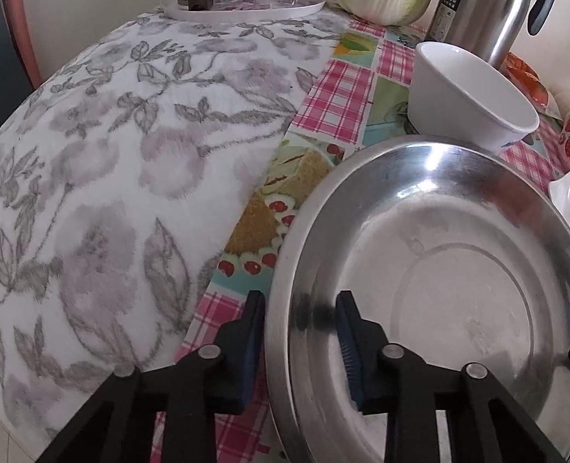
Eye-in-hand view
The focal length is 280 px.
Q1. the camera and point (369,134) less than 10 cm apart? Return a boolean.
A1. false

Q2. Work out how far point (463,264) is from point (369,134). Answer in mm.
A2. approx. 112 mm

